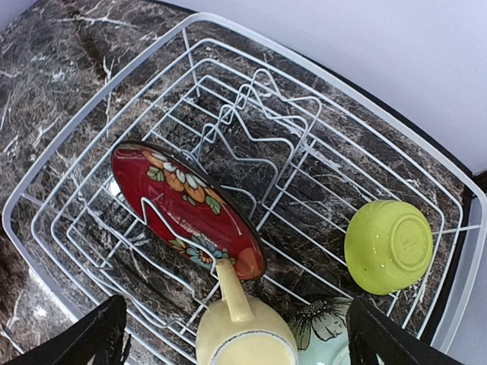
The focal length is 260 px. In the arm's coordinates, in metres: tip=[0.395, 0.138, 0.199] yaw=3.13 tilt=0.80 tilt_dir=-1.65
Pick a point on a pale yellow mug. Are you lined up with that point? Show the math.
Pale yellow mug: pixel (240, 331)
Where the gripper would land, going straight down: (230, 298)
Gap right in the image ≈ 0.005 m
Gap up in the image ≈ -0.019 m
Image right, in the arm's axes = (cos(yaw), sin(yaw)) = (cos(3.13), sin(3.13)) = (-1.000, 0.012)
Image up, in the arm's axes = (-sin(yaw), cos(yaw)) = (-0.012, -1.000)
Move = gap right × image right + gap up × image up = 0.005 × (-1.000, 0.012) + (-0.019) × (-0.012, -1.000) = (-0.005, 0.019) m
New position = tip + move = (0.395, 0.138) + (-0.005, 0.019) = (0.390, 0.157) m
Length of the move = √((-0.005)² + 0.019²) = 0.01965 m
Lined up (within 0.02 m)? 0.01965 < 0.02, so yes
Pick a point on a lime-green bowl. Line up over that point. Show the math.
Lime-green bowl: pixel (388, 237)
Where the gripper would land, going straight down: (230, 298)
Gap right in the image ≈ 0.159 m
Gap up in the image ≈ 0.043 m
Image right, in the arm's axes = (cos(yaw), sin(yaw)) = (cos(3.13), sin(3.13)) = (-1.000, 0.012)
Image up, in the arm's axes = (-sin(yaw), cos(yaw)) = (-0.012, -1.000)
Move = gap right × image right + gap up × image up = 0.159 × (-1.000, 0.012) + 0.043 × (-0.012, -1.000) = (-0.160, -0.041) m
New position = tip + move = (0.395, 0.138) + (-0.160, -0.041) = (0.235, 0.097) m
Length of the move = √((-0.160)² + (-0.041)²) = 0.165 m
Already lined up (within 0.02 m)? 0.165 ≥ 0.02, so no
